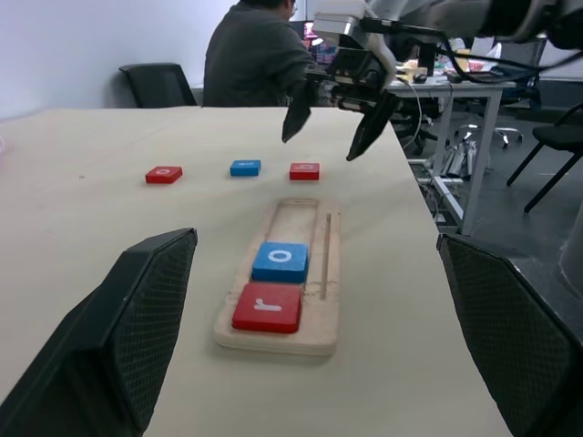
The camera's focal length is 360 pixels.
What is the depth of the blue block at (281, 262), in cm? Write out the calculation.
Actual size ≈ 3.3 cm
Endpoints: (254, 261), (308, 263)
Apparent size = √((308 − 254)² + (263 − 261)²) = 54 px
Distance from the camera = focal length × actual size / apparent size = 360 × 3.3 / 54 = 22.0 cm
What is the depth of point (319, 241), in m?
0.250
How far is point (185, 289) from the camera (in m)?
0.093
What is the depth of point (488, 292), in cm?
7.6
